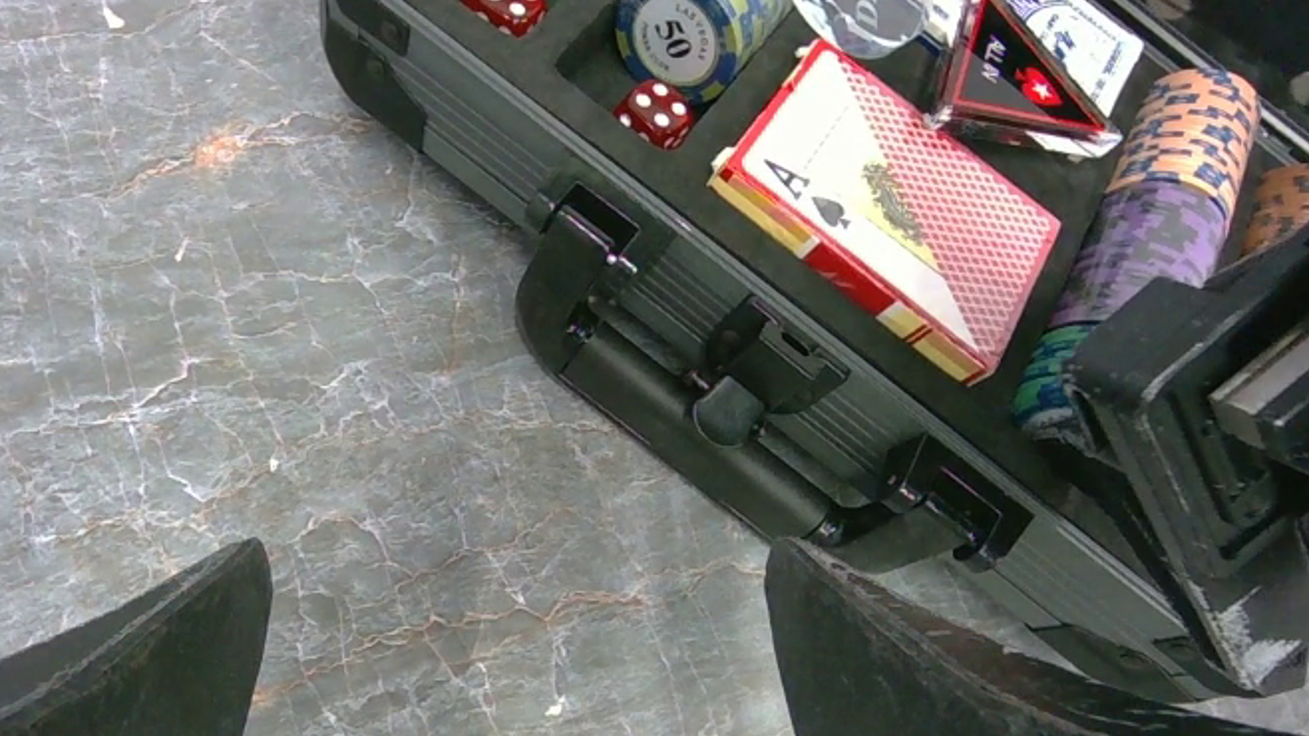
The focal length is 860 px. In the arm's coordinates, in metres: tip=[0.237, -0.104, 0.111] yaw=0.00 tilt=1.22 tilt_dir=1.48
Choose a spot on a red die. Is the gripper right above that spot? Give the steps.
Red die: pixel (653, 110)
Going straight down, the gripper lands at: (435, 635)
Offset right in the picture ≈ 0.049 m
Offset up in the picture ≈ 0.137 m
Picture right, in the arm's axes = (cos(yaw), sin(yaw)) = (cos(0.00), sin(0.00)) = (1.000, 0.000)
Picture up, in the arm's axes = (-sin(yaw), cos(yaw)) = (0.000, 1.000)
Move = offset right · picture right + offset up · picture up = 0.049 · (1.000, 0.000) + 0.137 · (0.000, 1.000) = (0.049, 0.137) m
Goal = tip + move = (0.237, -0.104) + (0.049, 0.137) = (0.286, 0.033) m
Length of the move = √(0.049² + 0.137²) = 0.145 m
Lined up (within 0.02 m)? 0.145 ≥ 0.02, so no
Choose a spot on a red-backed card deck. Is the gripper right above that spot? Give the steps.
Red-backed card deck: pixel (864, 185)
Going straight down, the gripper lands at: (435, 635)
Offset right in the picture ≈ 0.104 m
Offset up in the picture ≈ 0.113 m
Picture right, in the arm's axes = (cos(yaw), sin(yaw)) = (cos(0.00), sin(0.00)) = (1.000, 0.000)
Picture up, in the arm's axes = (-sin(yaw), cos(yaw)) = (0.000, 1.000)
Move = offset right · picture right + offset up · picture up = 0.104 · (1.000, 0.000) + 0.113 · (0.000, 1.000) = (0.104, 0.113) m
Goal = tip + move = (0.237, -0.104) + (0.104, 0.113) = (0.341, 0.009) m
Length of the move = √(0.104² + 0.113²) = 0.154 m
Lined up (within 0.02 m)? 0.154 ≥ 0.02, so no
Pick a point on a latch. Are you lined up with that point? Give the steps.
Latch: pixel (764, 374)
Going straight down, the gripper lands at: (435, 635)
Offset right in the picture ≈ 0.078 m
Offset up in the picture ≈ 0.062 m
Picture right, in the arm's axes = (cos(yaw), sin(yaw)) = (cos(0.00), sin(0.00)) = (1.000, 0.000)
Picture up, in the arm's axes = (-sin(yaw), cos(yaw)) = (0.000, 1.000)
Move = offset right · picture right + offset up · picture up = 0.078 · (1.000, 0.000) + 0.062 · (0.000, 1.000) = (0.078, 0.062) m
Goal = tip + move = (0.237, -0.104) + (0.078, 0.062) = (0.315, -0.042) m
Length of the move = √(0.078² + 0.062²) = 0.100 m
Lined up (within 0.02 m)? 0.100 ≥ 0.02, so no
